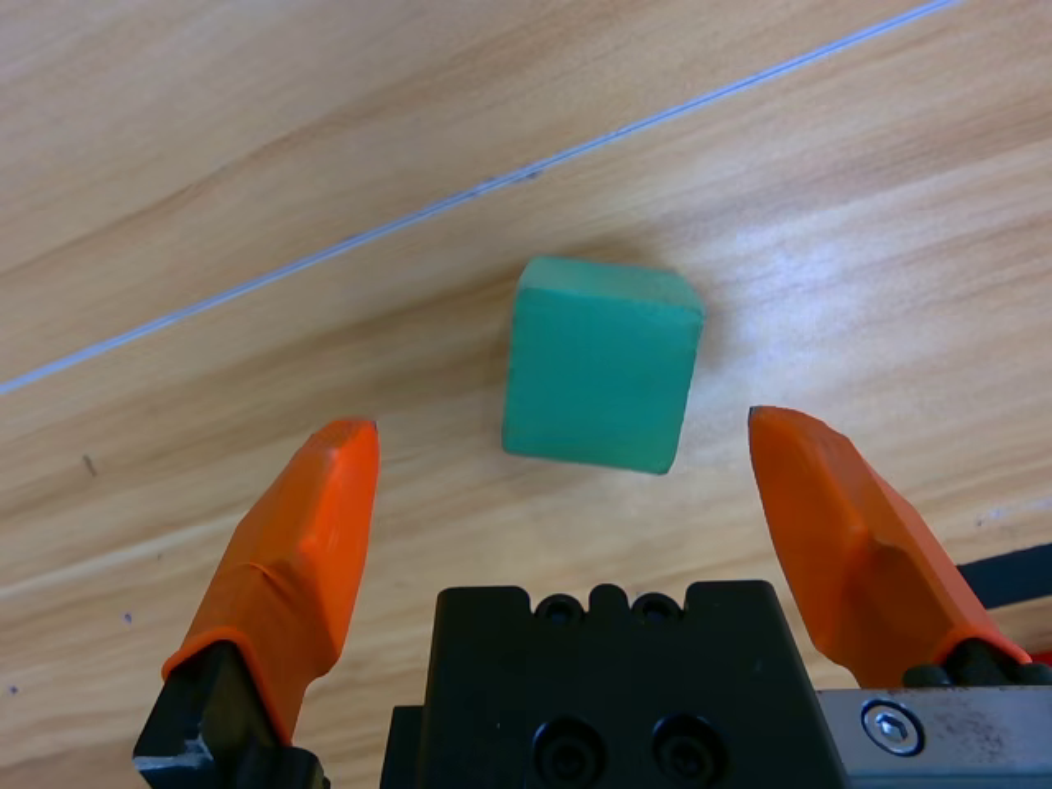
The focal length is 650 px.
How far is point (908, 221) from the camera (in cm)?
16.3
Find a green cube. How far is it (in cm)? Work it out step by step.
Position in the image: (604, 336)
Edges: (511, 352), (690, 376)
Apparent size = sqrt((690 - 511)**2 + (376 - 352)**2) = 181 px
Physical size ~ 4.0 cm
Depth = focal length * physical size / apparent size = 650 * 4.0 / 181 = 14.4 cm
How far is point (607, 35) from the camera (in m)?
0.154
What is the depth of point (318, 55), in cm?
16.1
